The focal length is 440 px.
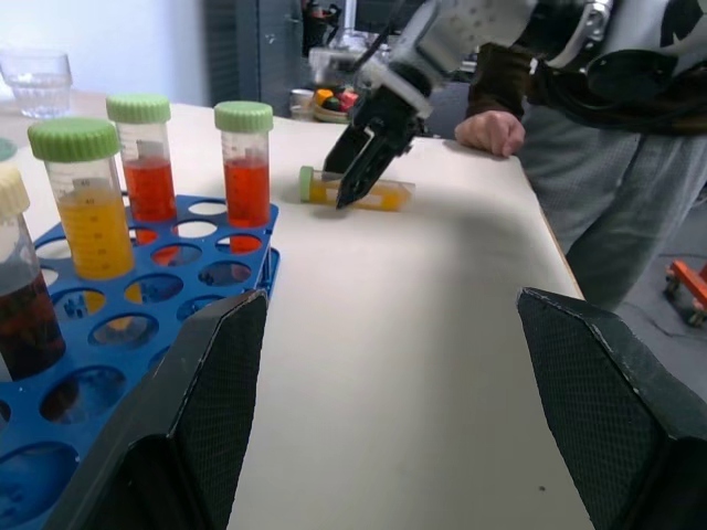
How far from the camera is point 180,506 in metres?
0.062

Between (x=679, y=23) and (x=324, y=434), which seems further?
(x=679, y=23)

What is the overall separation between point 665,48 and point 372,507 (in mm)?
382

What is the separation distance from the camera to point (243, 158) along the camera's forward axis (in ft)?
0.881

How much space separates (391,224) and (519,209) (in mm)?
171

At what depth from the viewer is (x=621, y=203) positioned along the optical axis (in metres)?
0.792

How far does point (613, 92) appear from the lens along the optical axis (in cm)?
36.3

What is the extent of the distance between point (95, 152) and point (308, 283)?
0.533 ft

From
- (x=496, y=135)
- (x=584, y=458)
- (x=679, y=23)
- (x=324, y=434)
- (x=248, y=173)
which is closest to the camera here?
(x=584, y=458)

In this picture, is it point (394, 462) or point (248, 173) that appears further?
point (248, 173)

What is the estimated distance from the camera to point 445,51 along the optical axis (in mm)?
375

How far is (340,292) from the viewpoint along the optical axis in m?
0.313

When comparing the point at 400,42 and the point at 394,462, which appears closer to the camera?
the point at 394,462

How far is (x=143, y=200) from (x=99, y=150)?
0.280 ft

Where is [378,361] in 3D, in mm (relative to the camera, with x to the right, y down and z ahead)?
(14, 55, 255)

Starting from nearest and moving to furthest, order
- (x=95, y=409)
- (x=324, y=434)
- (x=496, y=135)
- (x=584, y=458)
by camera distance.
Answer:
(x=584, y=458) → (x=95, y=409) → (x=324, y=434) → (x=496, y=135)

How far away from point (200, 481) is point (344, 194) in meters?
0.361

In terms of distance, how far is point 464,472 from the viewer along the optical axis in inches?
7.79

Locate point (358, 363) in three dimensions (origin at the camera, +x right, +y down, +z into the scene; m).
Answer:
(0.003, 0.056, 0.253)

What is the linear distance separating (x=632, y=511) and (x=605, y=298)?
974 mm

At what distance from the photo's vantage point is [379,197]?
0.437 metres

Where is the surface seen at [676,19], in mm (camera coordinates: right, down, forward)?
(248, -191, 332)

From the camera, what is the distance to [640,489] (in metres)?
0.061
